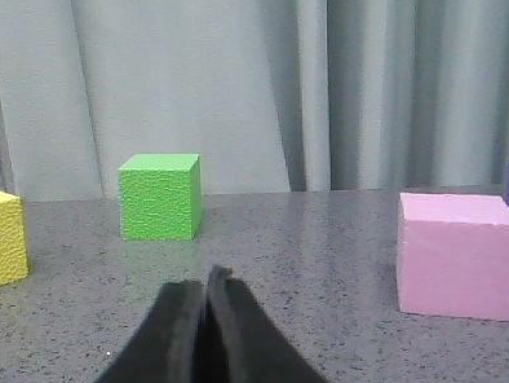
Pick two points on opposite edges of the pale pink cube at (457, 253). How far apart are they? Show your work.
True span ≈ 8.0 cm
Edges: (452, 316), (462, 194)
Span in pixels = sqrt((462 - 452)^2 + (316 - 194)^2) = 122 px
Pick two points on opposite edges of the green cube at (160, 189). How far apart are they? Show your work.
True span ≈ 7.3 cm
Edges: (160, 154), (160, 238)
Span in pixels = 238 - 154 = 84 px
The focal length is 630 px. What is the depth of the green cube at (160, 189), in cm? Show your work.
Distance from the camera = focal length * true span / span in pixels = 630 * 7.3 / 84 = 54.8 cm
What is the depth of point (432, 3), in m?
0.66
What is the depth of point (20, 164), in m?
0.65
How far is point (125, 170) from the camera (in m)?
0.52
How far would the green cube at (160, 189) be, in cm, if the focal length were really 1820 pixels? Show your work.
Distance from the camera = focal length * true span / span in pixels = 1820 * 7.3 / 84 = 158.2 cm
